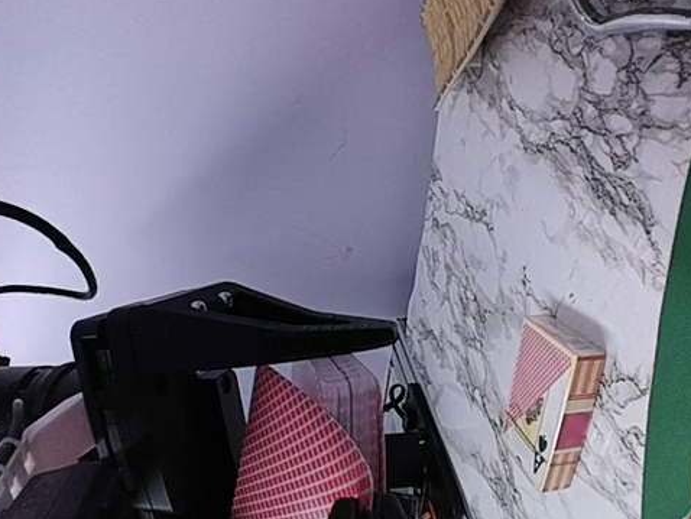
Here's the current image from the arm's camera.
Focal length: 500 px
Compute the norm of the vector from the spot at (346, 214) to the spot at (178, 87).
1. 1360 millimeters
2. 447 millimeters
3. 780 millimeters
4. 256 millimeters
Answer: 4
Relative to the spot at (298, 422), how far back does the spot at (448, 431) sit?
1. 355 millimeters
2. 675 millimeters
Answer: 1
I'm trying to tell which is farther from the camera, the spot at (508, 365) or the spot at (148, 402).
1. the spot at (148, 402)
2. the spot at (508, 365)
Answer: 2
Give the depth of the spot at (346, 214) relative to the camera.
1. 325 millimeters
2. 171 millimeters
3. 619 millimeters
Answer: 3
How far is the spot at (148, 402) to the spot at (298, 422)?
1. 55 millimeters
2. 85 millimeters
Answer: 1
